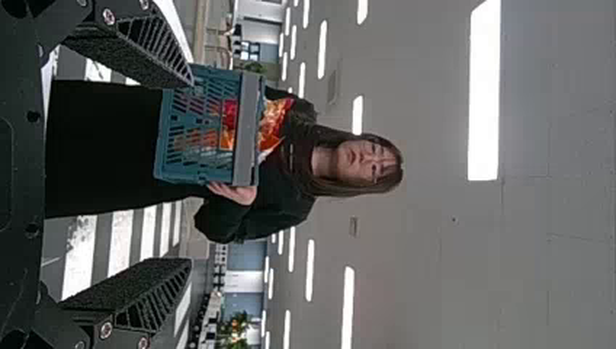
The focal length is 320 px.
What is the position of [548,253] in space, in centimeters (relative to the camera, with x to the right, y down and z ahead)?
(124.1, 41.7, 161.1)

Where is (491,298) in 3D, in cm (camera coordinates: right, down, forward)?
(114.6, 78.7, 195.1)

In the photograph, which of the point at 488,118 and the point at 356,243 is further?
the point at 356,243

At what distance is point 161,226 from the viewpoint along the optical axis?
4672mm

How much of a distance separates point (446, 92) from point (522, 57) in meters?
0.732

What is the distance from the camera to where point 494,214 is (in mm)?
1981

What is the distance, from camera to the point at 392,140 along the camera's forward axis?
11.316ft

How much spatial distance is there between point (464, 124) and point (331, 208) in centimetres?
344.0

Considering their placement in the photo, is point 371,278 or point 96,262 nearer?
point 96,262

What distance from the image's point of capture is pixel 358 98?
14.980 ft

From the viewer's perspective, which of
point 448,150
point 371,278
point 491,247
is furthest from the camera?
point 371,278

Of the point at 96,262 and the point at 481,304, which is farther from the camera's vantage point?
the point at 96,262

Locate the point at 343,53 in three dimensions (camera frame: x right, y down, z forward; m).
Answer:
(0.619, -2.101, 5.504)

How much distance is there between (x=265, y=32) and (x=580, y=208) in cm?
1602.4

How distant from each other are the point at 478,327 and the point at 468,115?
145.7 cm

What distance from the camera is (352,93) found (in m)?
4.929

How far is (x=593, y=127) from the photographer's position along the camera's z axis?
4.740 ft

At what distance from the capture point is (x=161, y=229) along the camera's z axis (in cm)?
468.1

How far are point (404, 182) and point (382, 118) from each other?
3.178ft

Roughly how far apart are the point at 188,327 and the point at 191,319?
0.543 meters

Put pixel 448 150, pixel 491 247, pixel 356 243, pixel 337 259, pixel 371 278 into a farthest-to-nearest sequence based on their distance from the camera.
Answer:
1. pixel 337 259
2. pixel 356 243
3. pixel 371 278
4. pixel 448 150
5. pixel 491 247

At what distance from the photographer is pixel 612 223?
1348 millimetres

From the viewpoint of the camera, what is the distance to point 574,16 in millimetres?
1568
